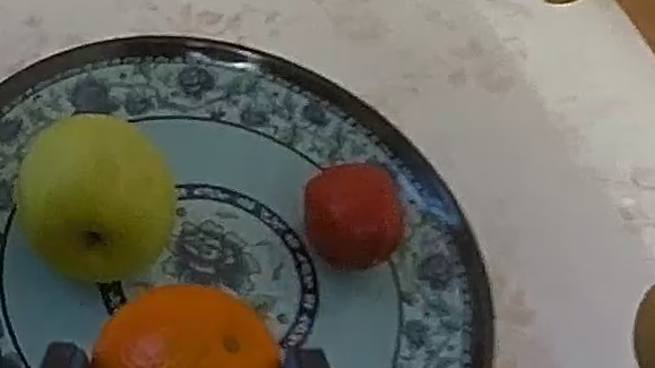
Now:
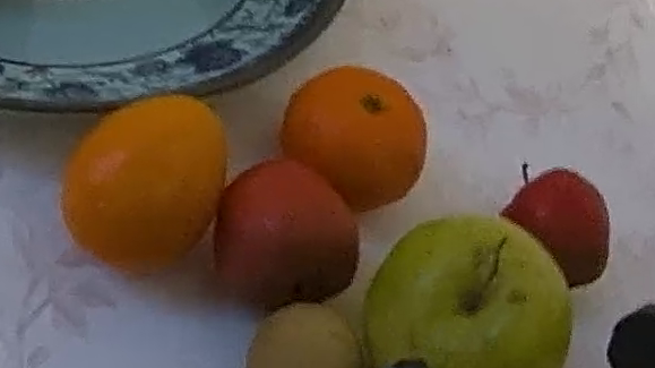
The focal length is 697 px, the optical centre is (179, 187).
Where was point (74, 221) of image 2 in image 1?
out of view
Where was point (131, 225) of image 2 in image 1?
out of view
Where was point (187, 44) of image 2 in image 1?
out of view
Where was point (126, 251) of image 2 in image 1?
out of view
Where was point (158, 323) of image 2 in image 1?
out of view
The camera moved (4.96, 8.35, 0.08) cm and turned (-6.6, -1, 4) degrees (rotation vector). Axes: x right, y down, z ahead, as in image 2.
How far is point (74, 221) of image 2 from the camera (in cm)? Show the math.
Same point in image 1: out of view, so can't triangulate
Estimated depth: about 13.7 cm
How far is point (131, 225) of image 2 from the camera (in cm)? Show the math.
Same point in image 1: out of view, so can't triangulate
Estimated depth: about 13.5 cm
